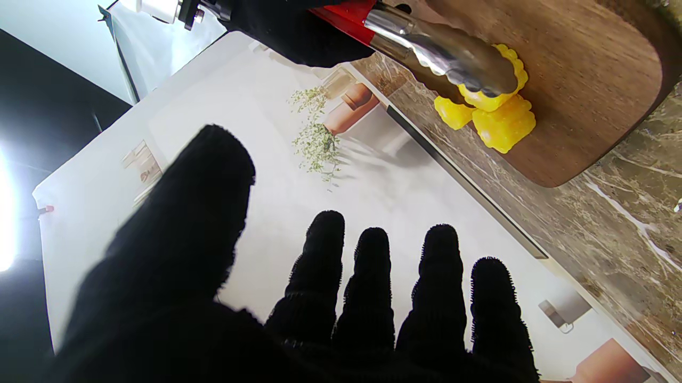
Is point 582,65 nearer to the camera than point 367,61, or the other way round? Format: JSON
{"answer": "point 582,65"}
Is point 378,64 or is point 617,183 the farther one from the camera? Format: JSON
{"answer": "point 378,64"}
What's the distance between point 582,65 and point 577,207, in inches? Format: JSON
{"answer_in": 7.5}
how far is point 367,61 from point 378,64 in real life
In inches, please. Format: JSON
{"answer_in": 1.9}
